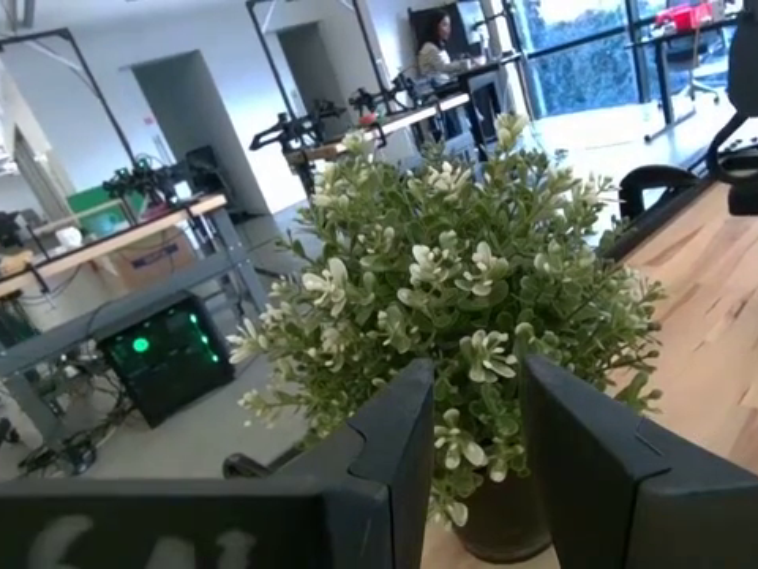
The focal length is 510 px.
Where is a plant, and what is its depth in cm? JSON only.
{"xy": [458, 277], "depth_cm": 18.1}
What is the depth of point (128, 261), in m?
3.009
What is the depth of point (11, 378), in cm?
225.4
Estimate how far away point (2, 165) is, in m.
3.382
